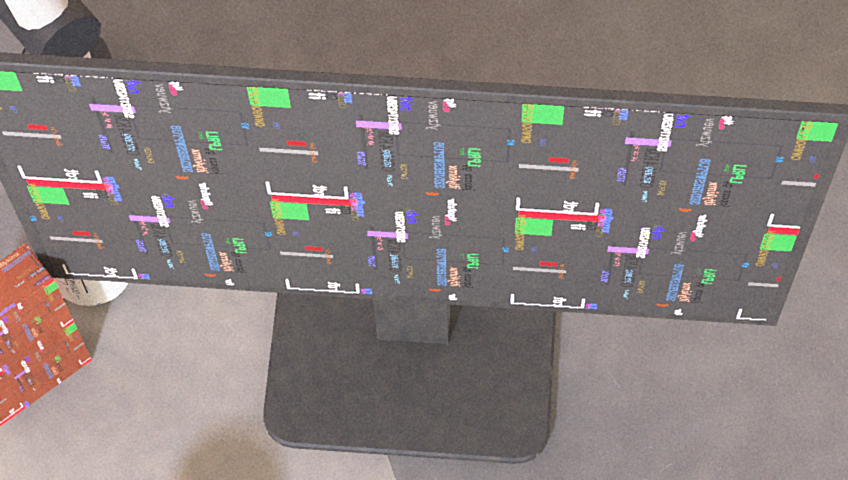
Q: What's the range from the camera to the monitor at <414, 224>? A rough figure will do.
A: About 1.4 meters.
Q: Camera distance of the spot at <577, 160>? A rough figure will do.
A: About 1.3 meters.
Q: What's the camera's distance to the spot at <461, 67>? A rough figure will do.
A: About 1.7 meters.
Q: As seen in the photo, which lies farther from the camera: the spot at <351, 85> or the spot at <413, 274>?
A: The spot at <413, 274>.
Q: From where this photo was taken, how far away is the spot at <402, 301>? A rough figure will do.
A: About 1.5 meters.
